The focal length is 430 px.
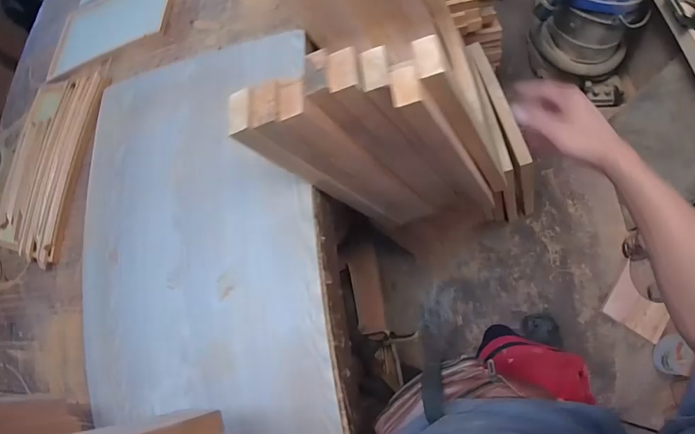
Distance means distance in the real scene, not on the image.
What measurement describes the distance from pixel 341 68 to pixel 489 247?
1090 mm

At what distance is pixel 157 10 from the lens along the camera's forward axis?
851mm

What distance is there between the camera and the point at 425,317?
137.5 cm

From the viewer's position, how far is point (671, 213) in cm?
31.8

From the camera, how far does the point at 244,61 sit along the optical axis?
2.467ft

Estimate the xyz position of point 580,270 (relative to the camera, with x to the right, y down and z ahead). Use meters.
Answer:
(0.784, 0.193, 1.312)

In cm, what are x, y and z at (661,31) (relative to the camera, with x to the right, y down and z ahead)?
(114.7, -70.6, 118.8)

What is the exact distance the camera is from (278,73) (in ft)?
2.38

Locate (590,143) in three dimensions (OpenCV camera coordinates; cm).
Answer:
(25.3, -7.7, 39.7)

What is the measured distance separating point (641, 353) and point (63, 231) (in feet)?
5.63

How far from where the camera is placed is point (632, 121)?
4.191ft

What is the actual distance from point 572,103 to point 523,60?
1.26 m

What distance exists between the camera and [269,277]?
63.0cm

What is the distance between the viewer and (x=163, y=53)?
32.01 inches

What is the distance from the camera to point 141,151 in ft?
2.46
